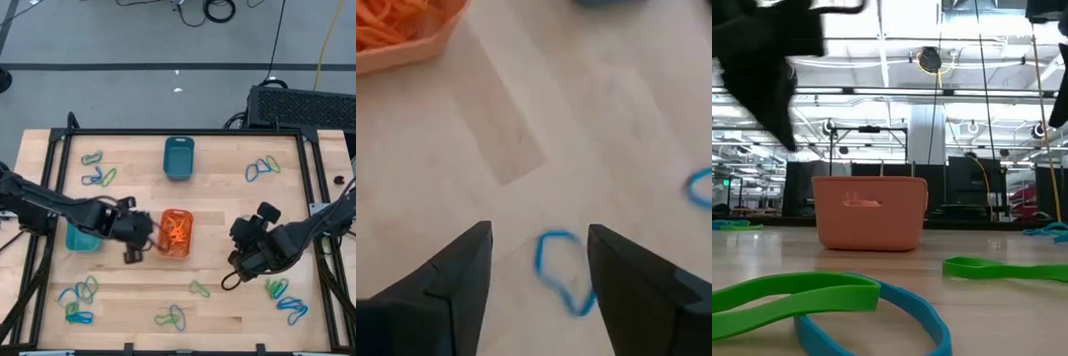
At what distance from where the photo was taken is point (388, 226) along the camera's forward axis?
207mm

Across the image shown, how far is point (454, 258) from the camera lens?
0.07m

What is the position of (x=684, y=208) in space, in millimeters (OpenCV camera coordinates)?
(140, 28, 310)

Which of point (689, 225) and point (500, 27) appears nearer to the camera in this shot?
point (500, 27)

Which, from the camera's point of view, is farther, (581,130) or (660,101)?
(660,101)

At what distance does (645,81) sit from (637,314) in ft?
0.98

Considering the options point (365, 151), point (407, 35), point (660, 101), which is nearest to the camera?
point (365, 151)

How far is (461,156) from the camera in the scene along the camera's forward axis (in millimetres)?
238

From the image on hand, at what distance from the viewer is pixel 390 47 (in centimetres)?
19.7

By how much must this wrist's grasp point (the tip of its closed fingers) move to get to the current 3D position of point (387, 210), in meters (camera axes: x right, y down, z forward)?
(-0.102, 0.002, 0.100)

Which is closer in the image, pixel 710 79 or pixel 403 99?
pixel 403 99

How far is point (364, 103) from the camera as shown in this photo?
220 millimetres

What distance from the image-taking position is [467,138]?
0.798 feet

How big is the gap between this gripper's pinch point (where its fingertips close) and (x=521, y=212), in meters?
0.14

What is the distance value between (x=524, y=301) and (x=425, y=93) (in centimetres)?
17.2

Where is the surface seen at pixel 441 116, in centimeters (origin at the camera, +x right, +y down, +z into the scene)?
(-7.0, -4.7, 24.0)

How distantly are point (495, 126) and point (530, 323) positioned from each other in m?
0.15

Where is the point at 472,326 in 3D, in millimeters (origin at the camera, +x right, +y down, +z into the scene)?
(-14, 35, 74)

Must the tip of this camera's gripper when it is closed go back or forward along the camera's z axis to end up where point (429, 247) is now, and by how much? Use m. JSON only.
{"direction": "forward", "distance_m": 0.105}

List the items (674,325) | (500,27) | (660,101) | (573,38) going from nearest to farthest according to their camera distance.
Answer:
(674,325) → (500,27) → (573,38) → (660,101)

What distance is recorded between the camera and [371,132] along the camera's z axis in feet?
0.71

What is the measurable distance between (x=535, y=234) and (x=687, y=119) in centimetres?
21.1

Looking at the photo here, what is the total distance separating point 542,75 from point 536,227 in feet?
0.44

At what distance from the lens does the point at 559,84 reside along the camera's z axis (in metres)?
0.29

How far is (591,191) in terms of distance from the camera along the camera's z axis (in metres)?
0.28

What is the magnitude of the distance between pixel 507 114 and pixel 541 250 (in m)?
0.11

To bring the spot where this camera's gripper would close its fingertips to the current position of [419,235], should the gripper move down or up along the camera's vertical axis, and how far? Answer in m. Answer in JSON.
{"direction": "down", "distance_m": 0.020}
